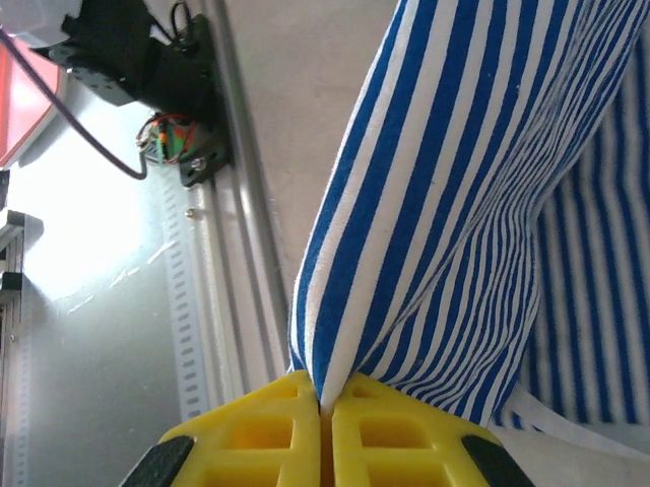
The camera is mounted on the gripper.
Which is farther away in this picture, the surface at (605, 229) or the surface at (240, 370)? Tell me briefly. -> I think the surface at (240, 370).
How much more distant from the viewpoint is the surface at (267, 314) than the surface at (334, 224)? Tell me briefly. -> About 24.0 centimetres.
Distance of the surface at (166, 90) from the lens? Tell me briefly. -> I'd say 37.2 centimetres.
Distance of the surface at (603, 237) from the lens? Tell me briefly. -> Maybe 19.6 centimetres.
